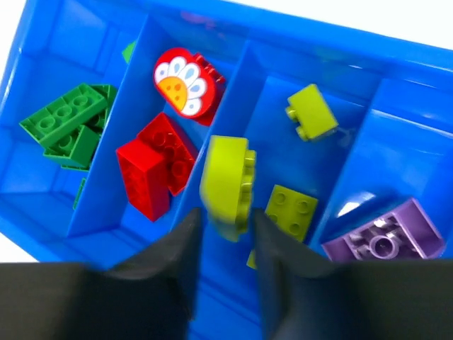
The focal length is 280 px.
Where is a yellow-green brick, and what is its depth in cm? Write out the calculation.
Location: (308, 110)
Edges: (297, 92), (322, 135)
Apparent size = sqrt((322 - 297)**2 + (135 - 92)**2) = 50 px
Real size ~ 3.3 cm
Distance = focal length * real size / apparent size = 280 * 3.3 / 50 = 18.5 cm
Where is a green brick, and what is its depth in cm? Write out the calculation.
Location: (55, 120)
Edges: (32, 136), (98, 93)
Apparent size = sqrt((98 - 32)**2 + (136 - 93)**2) = 79 px
Real size ~ 6.3 cm
Distance = focal length * real size / apparent size = 280 * 6.3 / 79 = 22.3 cm
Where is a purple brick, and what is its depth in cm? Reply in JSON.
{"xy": [403, 233], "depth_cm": 15.4}
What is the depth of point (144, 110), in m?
0.231
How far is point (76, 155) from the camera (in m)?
0.229
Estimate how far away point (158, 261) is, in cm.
7.8
